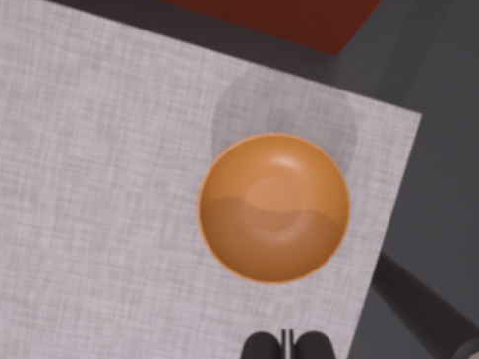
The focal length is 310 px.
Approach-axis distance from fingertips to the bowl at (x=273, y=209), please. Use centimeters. 30 cm
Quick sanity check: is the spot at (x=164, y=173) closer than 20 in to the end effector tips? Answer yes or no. yes
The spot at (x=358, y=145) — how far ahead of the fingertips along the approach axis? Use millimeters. 302 mm
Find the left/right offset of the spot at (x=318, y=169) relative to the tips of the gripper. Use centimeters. right: 4 cm
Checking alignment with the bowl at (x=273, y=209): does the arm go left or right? left
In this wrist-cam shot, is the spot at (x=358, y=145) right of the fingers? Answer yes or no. yes
